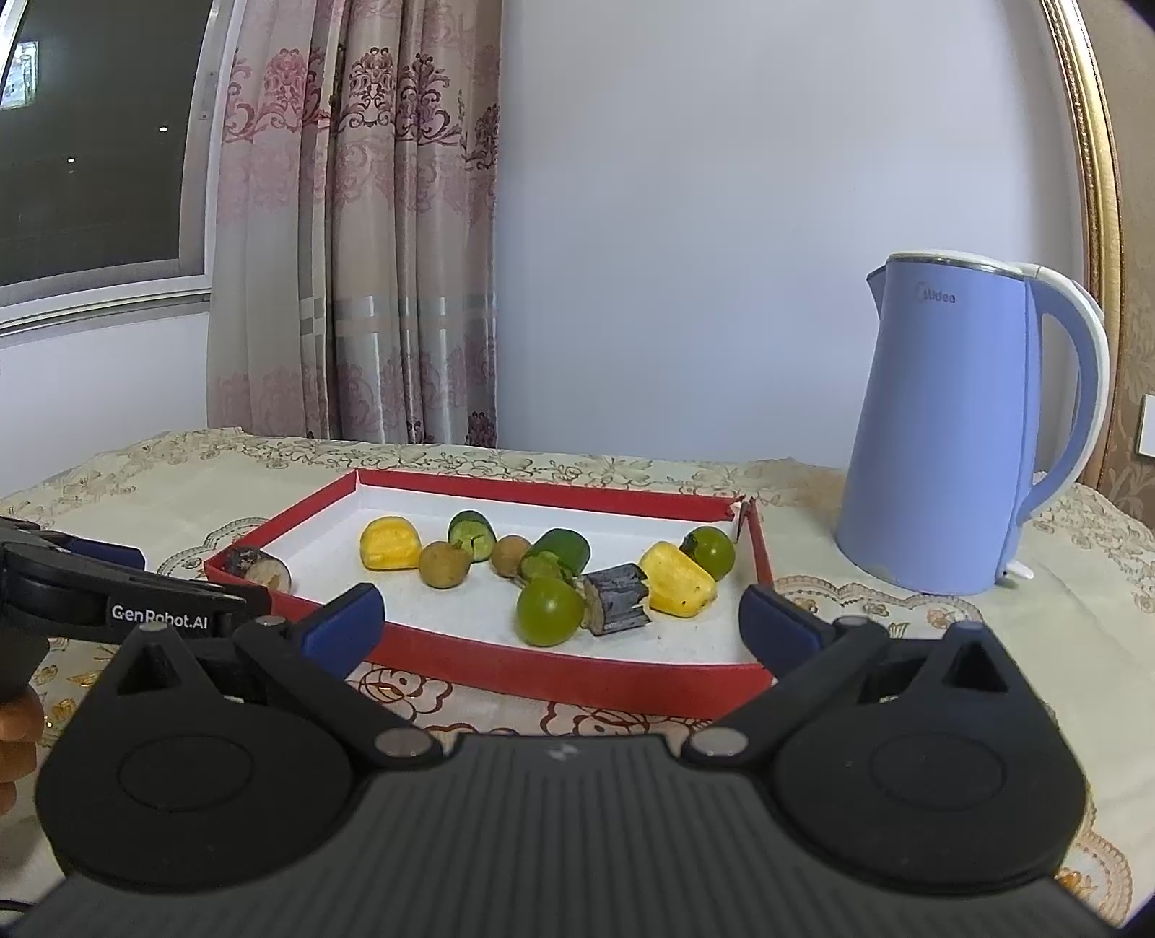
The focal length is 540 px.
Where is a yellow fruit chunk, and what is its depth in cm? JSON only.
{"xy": [679, 584], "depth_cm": 28.8}
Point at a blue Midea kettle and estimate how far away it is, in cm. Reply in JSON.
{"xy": [940, 496], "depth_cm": 29.1}
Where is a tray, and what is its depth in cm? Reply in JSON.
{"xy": [691, 669], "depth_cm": 20.1}
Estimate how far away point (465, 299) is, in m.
1.173
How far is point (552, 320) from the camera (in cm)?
123.3
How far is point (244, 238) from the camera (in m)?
0.761
